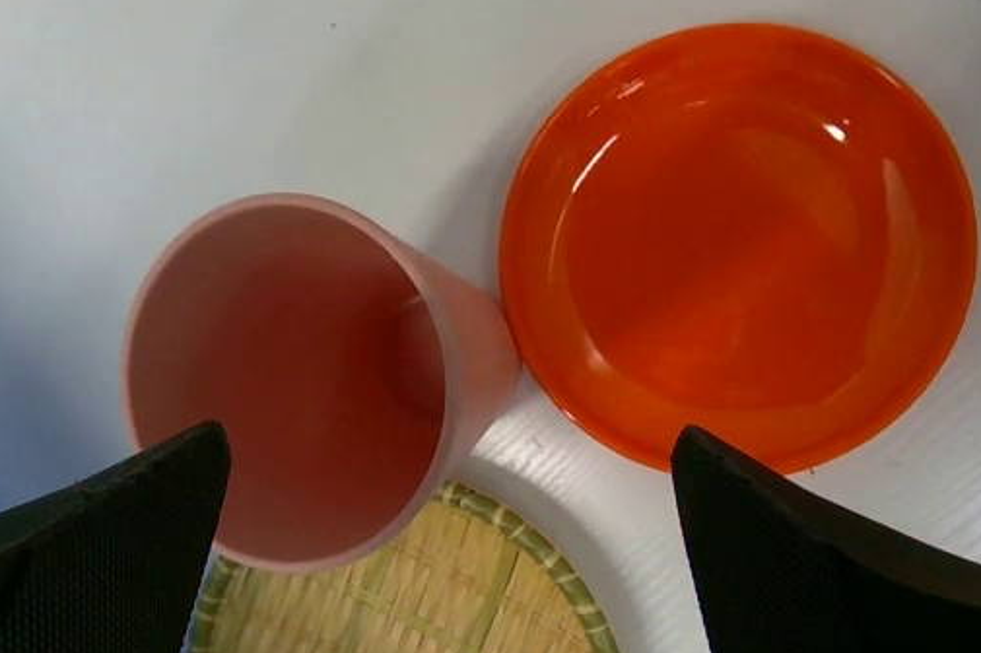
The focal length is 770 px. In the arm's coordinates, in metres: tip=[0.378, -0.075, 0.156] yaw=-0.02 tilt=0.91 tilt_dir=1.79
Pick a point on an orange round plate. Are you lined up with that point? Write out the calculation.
Orange round plate: at (739, 247)
Where the gripper would land, going straight down: (569, 398)
Offset right in the picture ≈ 0.057 m
Offset up in the picture ≈ 0.052 m
Picture right, in the arm's axes = (cos(yaw), sin(yaw)) = (cos(-0.02), sin(-0.02)) = (1.000, -0.020)
Picture up, in the arm's axes = (-sin(yaw), cos(yaw)) = (0.020, 1.000)
Move = offset right × picture right + offset up × picture up = 0.057 × (1.000, -0.020) + 0.052 × (0.020, 1.000) = (0.058, 0.051) m
Target = tip + move = (0.378, -0.075) + (0.058, 0.051) = (0.436, -0.024) m
Length of the move = √(0.058² + 0.051²) = 0.077 m
Lined up (within 0.02 m)? 0.077 ≥ 0.02, so no
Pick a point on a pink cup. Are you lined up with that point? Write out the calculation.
Pink cup: at (354, 368)
Where the gripper would land, going straight down: (569, 398)
Offset right in the picture ≈ -0.079 m
Offset up in the picture ≈ 0.010 m
Picture right, in the arm's axes = (cos(yaw), sin(yaw)) = (cos(-0.02), sin(-0.02)) = (1.000, -0.020)
Picture up, in the arm's axes = (-sin(yaw), cos(yaw)) = (0.020, 1.000)
Move = offset right × picture right + offset up × picture up = -0.079 × (1.000, -0.020) + 0.010 × (0.020, 1.000) = (-0.079, 0.012) m
Target = tip + move = (0.378, -0.075) + (-0.079, 0.012) = (0.299, -0.063) m
Length of the move = √((-0.079)² + 0.012²) = 0.080 m
Lined up (within 0.02 m)? 0.080 ≥ 0.02, so no
